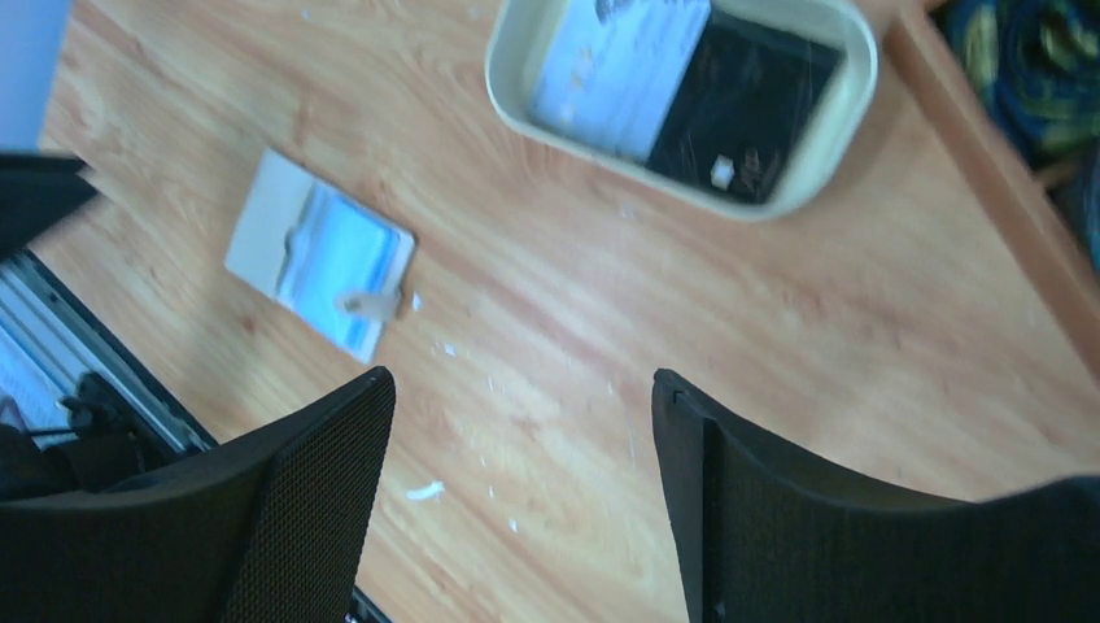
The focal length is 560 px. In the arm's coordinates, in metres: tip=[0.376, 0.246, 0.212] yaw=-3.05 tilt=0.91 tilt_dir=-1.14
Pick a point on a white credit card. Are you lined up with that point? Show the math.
White credit card: pixel (620, 51)
Where the gripper would land if it went straight down: (662, 333)
Gap right in the picture ~ -0.021 m
Gap up in the picture ~ 0.158 m
Picture right, in the arm's axes = (cos(yaw), sin(yaw)) = (cos(-3.05), sin(-3.05)) = (-0.996, -0.091)
Picture up, in the arm's axes = (-sin(yaw), cos(yaw)) = (0.091, -0.996)
Move = gap right * picture right + gap up * picture up = -0.021 * (-0.996, -0.091) + 0.158 * (0.091, -0.996) = (0.035, -0.155) m
New position = tip + move = (0.376, 0.246) + (0.035, -0.155) = (0.411, 0.091) m
Length of the move = sqrt(0.035**2 + (-0.155)**2) = 0.159 m
Lined up (within 0.02 m)? 0.159 >= 0.02, so no
